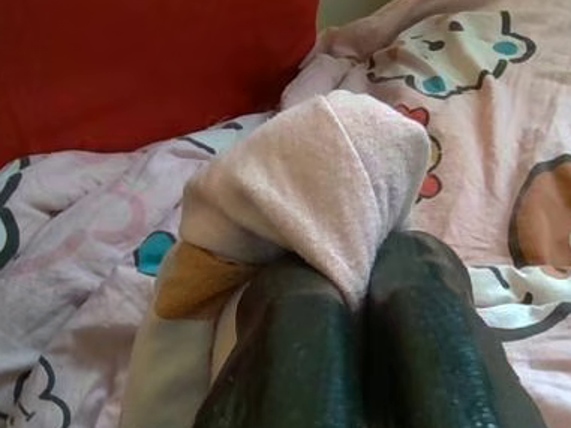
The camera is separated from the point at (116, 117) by 23.5 inches.
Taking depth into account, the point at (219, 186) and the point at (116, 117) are 20.9 inches apart.
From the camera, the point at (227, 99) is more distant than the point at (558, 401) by 15.4 inches.
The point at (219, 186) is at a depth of 3.8 inches.
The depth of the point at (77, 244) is 18.7 inches.
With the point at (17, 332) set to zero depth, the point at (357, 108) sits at -13.7 inches.
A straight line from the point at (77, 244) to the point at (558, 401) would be 14.2 inches long.
